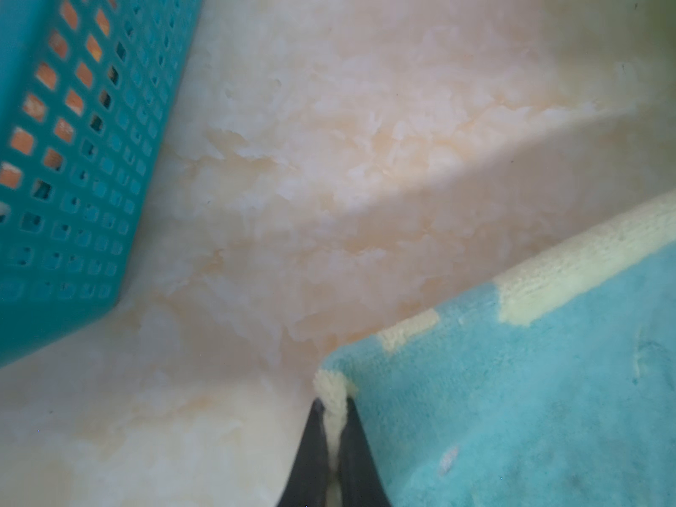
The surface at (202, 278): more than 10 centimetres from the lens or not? yes
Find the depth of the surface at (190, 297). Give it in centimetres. roughly 16.2 centimetres
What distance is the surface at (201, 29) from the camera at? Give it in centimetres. roughly 18.9 centimetres
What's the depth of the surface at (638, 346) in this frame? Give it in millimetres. roughly 150 millimetres
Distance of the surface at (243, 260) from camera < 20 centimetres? yes
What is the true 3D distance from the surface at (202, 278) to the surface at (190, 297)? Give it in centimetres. roughly 1.2 centimetres
